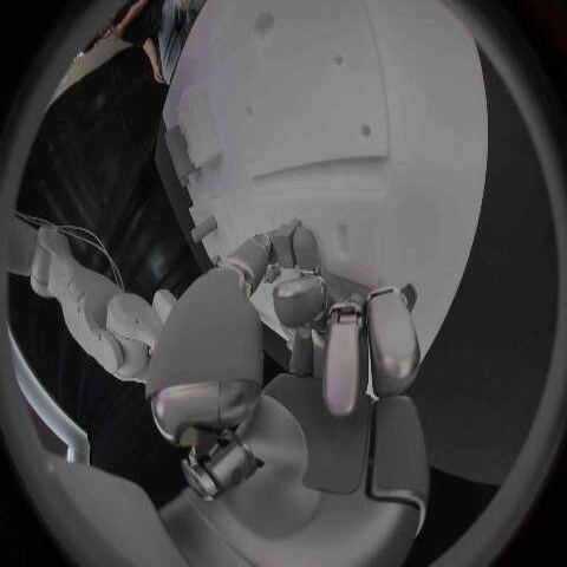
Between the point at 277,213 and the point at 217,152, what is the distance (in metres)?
0.09

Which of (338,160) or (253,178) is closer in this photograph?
(338,160)

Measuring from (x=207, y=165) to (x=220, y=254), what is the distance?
0.395 ft

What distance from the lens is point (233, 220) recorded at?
0.614 feet

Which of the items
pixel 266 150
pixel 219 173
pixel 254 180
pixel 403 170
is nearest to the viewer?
pixel 403 170

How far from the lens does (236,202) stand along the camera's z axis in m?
0.17

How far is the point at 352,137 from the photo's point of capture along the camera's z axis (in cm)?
6.5

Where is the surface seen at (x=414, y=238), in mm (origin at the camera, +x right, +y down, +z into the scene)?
(73, -21, 73)

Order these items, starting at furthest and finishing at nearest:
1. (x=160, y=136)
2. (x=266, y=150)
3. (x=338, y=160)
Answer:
(x=160, y=136)
(x=266, y=150)
(x=338, y=160)

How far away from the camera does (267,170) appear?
0.11 metres

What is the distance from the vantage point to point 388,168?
0.07 m

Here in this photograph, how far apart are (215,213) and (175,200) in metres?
0.27

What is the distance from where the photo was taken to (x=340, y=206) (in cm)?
9.2

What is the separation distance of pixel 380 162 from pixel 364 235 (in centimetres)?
3.6

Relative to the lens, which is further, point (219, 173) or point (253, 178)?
point (219, 173)

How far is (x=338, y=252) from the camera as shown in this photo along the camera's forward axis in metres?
0.11

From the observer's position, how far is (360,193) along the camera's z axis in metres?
0.08

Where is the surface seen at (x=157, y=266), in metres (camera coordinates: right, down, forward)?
(-0.625, -0.074, 0.645)

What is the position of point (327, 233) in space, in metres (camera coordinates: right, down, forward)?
(0.030, -0.029, 0.108)

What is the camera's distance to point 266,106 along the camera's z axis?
8.4cm

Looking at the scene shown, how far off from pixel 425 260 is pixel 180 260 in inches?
33.95

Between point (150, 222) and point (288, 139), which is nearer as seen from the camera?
point (288, 139)

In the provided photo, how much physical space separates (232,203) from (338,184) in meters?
0.13
